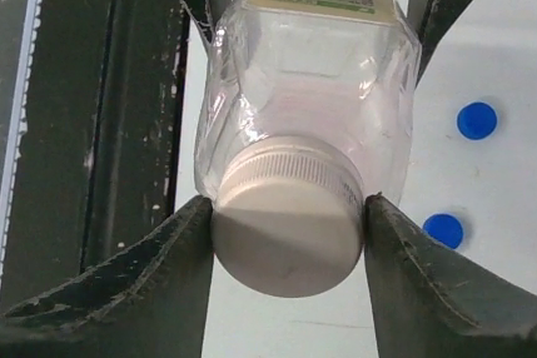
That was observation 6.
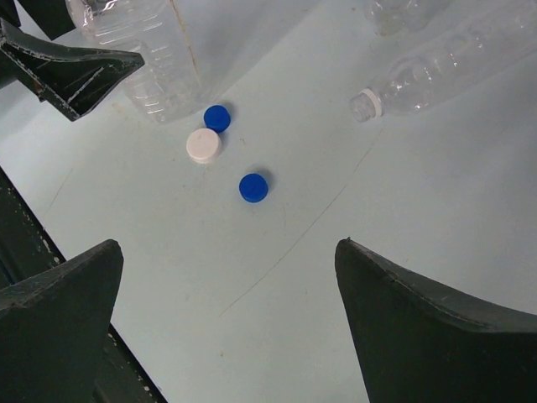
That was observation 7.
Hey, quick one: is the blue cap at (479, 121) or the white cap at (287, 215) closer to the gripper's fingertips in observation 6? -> The white cap
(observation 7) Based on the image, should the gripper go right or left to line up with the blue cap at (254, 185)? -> Right
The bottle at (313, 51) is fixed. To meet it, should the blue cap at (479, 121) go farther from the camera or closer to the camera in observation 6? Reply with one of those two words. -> Closer
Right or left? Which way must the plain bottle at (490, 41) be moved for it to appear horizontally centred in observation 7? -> Left
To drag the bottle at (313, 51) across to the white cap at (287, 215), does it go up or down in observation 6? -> Down
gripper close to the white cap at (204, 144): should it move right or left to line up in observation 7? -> Left
